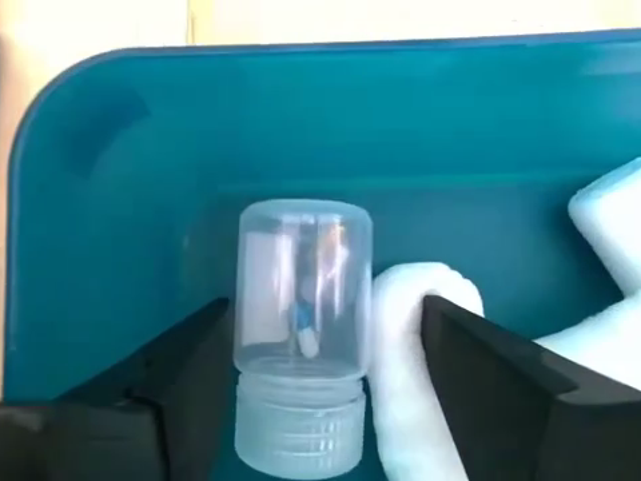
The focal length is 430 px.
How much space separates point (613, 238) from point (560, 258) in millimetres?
15

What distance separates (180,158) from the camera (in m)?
0.107

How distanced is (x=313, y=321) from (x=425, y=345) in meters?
0.029

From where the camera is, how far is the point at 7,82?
115mm

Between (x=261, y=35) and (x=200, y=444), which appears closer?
(x=200, y=444)

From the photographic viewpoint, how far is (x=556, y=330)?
4.45 inches

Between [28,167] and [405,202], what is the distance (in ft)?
0.280

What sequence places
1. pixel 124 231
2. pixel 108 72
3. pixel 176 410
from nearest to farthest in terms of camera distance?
pixel 176 410 < pixel 108 72 < pixel 124 231

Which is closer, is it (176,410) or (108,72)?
(176,410)

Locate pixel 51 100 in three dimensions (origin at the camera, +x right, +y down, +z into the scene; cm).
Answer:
(-5.3, -2.7, 8.0)

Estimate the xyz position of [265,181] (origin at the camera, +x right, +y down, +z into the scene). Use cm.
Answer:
(-1.5, -1.6, 11.3)

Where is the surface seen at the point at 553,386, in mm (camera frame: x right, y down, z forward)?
(34, 21, 65)

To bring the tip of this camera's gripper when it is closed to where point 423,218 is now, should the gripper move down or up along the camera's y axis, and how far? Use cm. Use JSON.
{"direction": "up", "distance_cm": 2.6}

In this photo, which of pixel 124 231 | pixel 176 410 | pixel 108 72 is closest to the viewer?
pixel 176 410

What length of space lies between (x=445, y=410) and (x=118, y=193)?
9.1cm

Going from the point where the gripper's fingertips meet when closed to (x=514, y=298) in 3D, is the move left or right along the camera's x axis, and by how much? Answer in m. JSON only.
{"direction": "right", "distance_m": 0.048}

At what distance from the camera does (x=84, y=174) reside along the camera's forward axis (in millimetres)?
94

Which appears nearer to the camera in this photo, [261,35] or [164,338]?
[164,338]

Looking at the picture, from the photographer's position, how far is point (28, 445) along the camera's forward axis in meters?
0.034

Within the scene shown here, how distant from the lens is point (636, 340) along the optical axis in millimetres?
92

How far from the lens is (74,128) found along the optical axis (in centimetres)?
8.8

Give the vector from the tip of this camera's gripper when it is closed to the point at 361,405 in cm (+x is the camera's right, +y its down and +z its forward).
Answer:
(0.8, 1.7, -1.3)

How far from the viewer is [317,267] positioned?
9.4 centimetres

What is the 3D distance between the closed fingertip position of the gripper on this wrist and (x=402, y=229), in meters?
0.031

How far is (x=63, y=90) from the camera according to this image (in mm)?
81

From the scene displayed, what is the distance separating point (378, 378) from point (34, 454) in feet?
0.254

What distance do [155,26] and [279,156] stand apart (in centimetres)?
5.5
